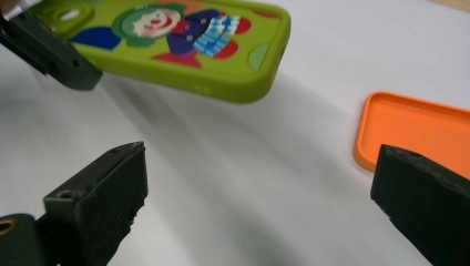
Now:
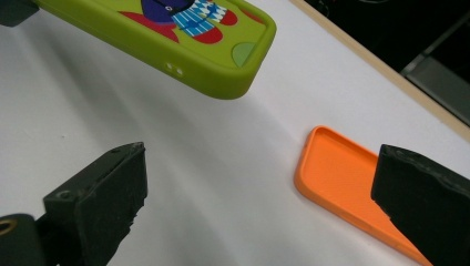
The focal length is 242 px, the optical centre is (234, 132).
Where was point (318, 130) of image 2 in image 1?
[373, 97]
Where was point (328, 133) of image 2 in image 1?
[387, 97]
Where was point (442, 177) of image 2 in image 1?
on the gripper
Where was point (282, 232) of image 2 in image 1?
[347, 209]
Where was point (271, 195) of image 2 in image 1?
[329, 174]
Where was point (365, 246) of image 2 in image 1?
hidden
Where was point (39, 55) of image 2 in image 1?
[112, 95]
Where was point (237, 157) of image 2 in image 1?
[288, 143]
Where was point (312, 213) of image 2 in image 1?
hidden
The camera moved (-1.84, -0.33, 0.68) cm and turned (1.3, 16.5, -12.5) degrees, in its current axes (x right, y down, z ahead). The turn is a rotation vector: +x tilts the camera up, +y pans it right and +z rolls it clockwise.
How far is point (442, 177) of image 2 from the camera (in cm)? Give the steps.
Same point in image 1: it moves with the camera, so can't triangulate
Depth by eye ~ 6.5 cm
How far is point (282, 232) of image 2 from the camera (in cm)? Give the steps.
Same point in image 1: (347, 209)
Lens distortion: small
With the camera's turn undone = (347, 209) rotated by (-1.3, -16.5, 12.5) degrees = (253, 223)
Shift in x = 253 - 282 = -29 px
Pixels from centre = 253 - 234 = 19 px
Depth = (focal length * move right - pixels from centre * move ahead) / shift = (242 * (-1.84) - 19 * 0.68) / (-29) = (-445.28 - 12.92) / (-29) = -458.2 / (-29) = 15.8 cm
